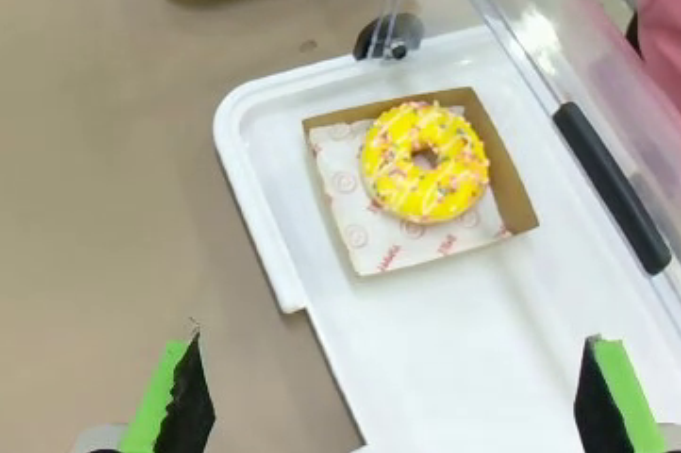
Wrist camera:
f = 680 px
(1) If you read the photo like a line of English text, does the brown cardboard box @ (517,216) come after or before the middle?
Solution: after
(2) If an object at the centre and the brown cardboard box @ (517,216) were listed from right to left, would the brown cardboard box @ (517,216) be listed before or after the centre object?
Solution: before
